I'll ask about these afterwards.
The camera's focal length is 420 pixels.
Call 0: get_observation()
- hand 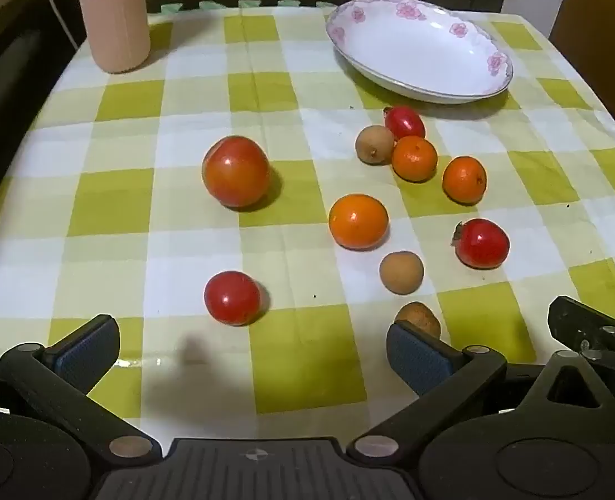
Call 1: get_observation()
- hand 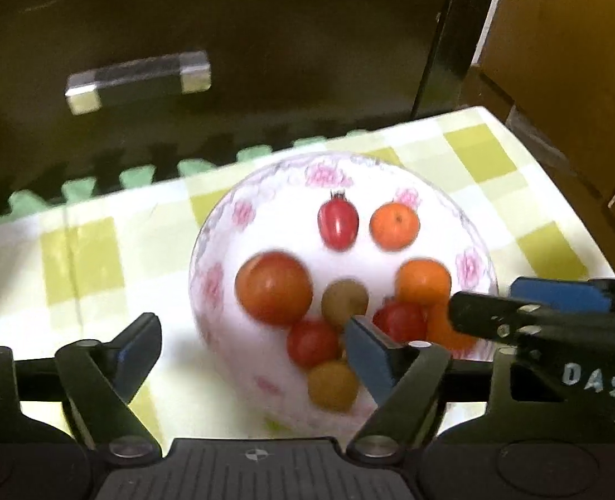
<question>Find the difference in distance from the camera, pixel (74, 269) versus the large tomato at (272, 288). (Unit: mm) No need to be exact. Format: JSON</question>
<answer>{"value_mm": 32}</answer>
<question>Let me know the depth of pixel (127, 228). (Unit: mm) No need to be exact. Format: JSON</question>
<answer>{"value_mm": 265}</answer>
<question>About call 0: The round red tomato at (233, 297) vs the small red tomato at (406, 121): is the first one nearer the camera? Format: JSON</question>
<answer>{"value": true}</answer>
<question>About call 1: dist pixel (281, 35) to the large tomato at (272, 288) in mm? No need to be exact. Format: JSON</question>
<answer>{"value_mm": 165}</answer>
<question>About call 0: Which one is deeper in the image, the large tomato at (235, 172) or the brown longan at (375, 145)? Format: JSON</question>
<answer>{"value": "brown longan"}</answer>
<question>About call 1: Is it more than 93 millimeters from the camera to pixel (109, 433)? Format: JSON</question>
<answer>{"value": false}</answer>
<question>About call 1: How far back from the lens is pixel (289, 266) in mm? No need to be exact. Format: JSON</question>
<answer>{"value_mm": 217}</answer>
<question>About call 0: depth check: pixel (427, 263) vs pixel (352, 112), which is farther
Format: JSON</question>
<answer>{"value": "pixel (352, 112)"}</answer>
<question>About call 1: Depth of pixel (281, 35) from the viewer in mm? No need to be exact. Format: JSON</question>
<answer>{"value_mm": 249}</answer>
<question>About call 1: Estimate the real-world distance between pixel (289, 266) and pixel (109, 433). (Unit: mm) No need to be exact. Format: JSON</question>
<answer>{"value_mm": 158}</answer>
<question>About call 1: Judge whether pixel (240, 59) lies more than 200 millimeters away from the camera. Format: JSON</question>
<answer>{"value": true}</answer>
